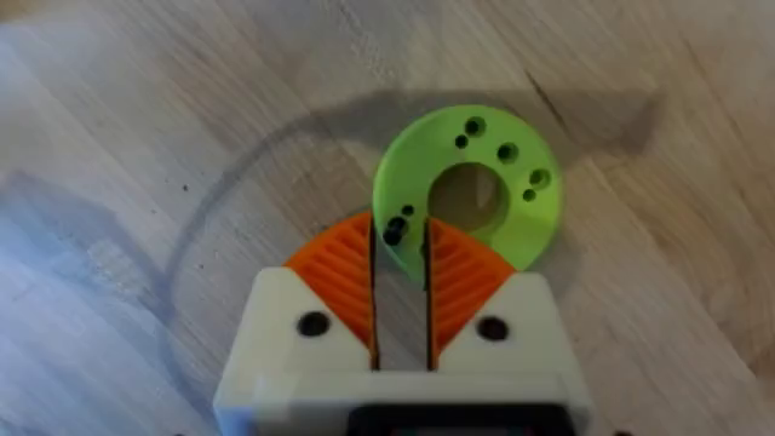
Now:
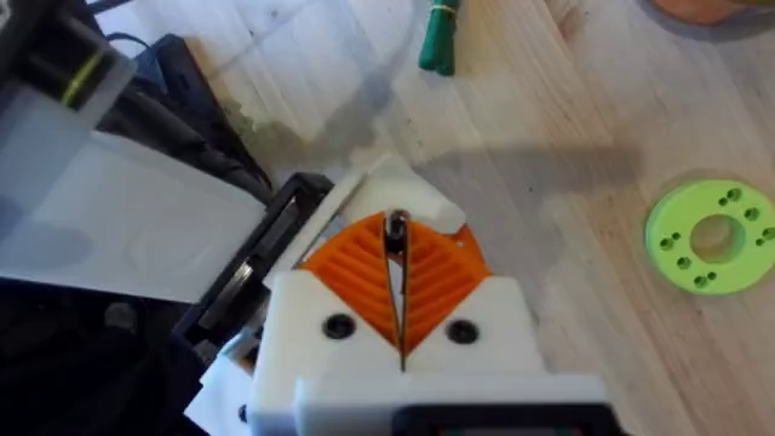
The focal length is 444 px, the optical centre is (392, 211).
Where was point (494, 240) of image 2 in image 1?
[158, 281]
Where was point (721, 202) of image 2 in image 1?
[459, 143]
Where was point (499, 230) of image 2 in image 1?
[160, 264]
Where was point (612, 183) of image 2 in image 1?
[305, 150]
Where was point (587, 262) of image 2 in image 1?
hidden
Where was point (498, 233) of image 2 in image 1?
[160, 269]
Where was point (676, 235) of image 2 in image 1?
[410, 212]
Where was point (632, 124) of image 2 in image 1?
[306, 46]
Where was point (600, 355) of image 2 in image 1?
hidden
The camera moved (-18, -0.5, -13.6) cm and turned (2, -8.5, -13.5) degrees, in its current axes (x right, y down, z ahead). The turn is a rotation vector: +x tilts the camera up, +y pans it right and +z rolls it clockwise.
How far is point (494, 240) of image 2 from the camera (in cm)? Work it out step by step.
Same point in image 1: (158, 281)
Lens distortion: small
With the camera's turn undone = (158, 281) rotated by (-2, 8.5, 13.5) degrees = (225, 246)
Shift in x = 225 - 494 = -269 px
Pixels from centre = 225 - 392 = -167 px
Depth = (focal length * move right - pixels from centre * move ahead) / shift = (444 * (-18) - (-167) * (-13.6)) / (-269) = (-7992 - 2271.2) / (-269) = -10263.2 / (-269) = 38.2 cm
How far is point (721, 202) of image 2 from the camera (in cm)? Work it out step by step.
Same point in image 1: (459, 143)
Lens distortion: small
With the camera's turn undone = (459, 143) rotated by (-2, 8.5, 13.5) degrees = (540, 182)
Shift in x = 540 - 721 = -181 px
Pixels from centre = 540 - 392 = 148 px
Depth = (focal length * move right - pixels from centre * move ahead) / shift = (444 * (-18) - 148 * (-13.6)) / (-181) = (-7992 - (-2012.8)) / (-181) = -5979.2 / (-181) = 33.0 cm
